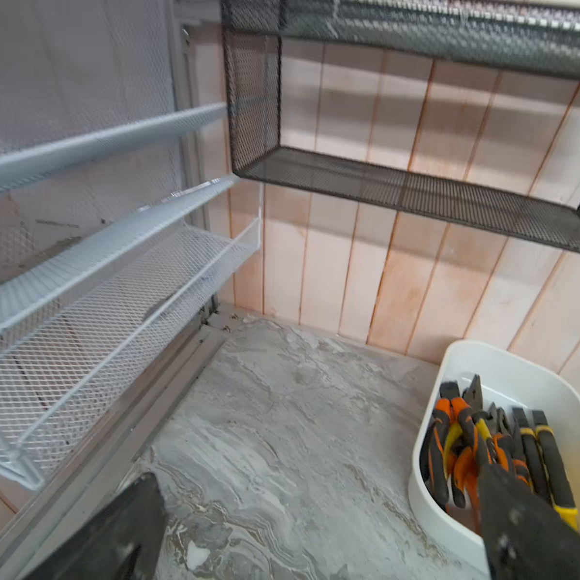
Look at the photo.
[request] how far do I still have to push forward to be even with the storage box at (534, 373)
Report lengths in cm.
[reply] Looks like 26.9 cm.
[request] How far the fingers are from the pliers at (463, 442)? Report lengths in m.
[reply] Around 0.312 m, I'd say.
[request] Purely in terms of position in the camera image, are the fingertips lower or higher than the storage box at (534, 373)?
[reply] The fingertips are lower in the camera image.
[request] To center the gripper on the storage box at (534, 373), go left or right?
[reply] That's right.
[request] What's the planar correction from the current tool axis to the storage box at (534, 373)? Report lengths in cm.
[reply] It's 27.5 cm to the right and 18.4 cm down.
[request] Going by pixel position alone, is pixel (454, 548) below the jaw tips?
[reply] Yes.
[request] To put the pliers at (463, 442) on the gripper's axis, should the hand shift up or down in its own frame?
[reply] For pointing at the pliers at (463, 442), the required vertical shift in the gripper's own frame is down.
